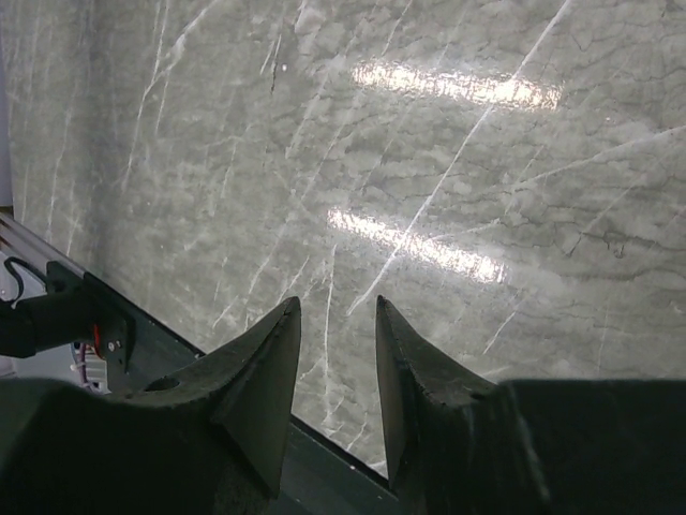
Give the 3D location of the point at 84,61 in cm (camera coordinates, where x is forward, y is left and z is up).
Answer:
(43.8, 28.1, 20.3)

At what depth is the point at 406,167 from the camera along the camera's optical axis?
0.812 feet

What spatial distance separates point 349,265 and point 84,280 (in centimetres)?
39.7

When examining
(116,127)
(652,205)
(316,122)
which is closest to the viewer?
(652,205)

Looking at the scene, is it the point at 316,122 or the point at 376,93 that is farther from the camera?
the point at 316,122

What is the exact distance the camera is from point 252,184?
0.323m

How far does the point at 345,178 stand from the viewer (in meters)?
0.273

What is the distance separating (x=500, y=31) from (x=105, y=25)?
387 mm

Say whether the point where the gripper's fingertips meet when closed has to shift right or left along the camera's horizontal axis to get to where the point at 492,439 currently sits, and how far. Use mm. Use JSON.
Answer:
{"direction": "right", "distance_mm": 18}

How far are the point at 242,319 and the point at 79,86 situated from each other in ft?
1.069

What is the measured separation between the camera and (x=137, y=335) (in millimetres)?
457

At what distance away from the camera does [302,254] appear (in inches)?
11.98

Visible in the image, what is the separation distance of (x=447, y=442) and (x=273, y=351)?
0.062 meters

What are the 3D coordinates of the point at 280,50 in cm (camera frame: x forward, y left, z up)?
(28.8, 4.9, 14.0)

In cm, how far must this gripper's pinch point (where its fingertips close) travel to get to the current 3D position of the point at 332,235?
14.1

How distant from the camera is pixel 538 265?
0.702 ft

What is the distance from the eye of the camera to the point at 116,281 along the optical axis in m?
0.471

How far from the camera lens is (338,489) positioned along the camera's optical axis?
0.318 meters

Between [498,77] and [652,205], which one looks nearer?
[652,205]

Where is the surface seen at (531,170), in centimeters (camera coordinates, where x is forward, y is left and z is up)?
(20.9, -8.9, 4.2)

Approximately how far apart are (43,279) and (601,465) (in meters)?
0.675

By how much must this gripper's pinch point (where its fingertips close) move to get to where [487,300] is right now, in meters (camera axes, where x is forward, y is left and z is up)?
(0.083, -0.080, -0.007)

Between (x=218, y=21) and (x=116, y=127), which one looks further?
(x=116, y=127)

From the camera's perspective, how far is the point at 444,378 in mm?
79

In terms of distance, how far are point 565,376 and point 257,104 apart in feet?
0.868

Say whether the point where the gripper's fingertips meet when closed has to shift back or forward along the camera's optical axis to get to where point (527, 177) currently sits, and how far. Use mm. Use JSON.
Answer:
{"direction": "forward", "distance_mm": 61}

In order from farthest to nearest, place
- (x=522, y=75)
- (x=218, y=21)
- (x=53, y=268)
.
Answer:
(x=53, y=268), (x=218, y=21), (x=522, y=75)
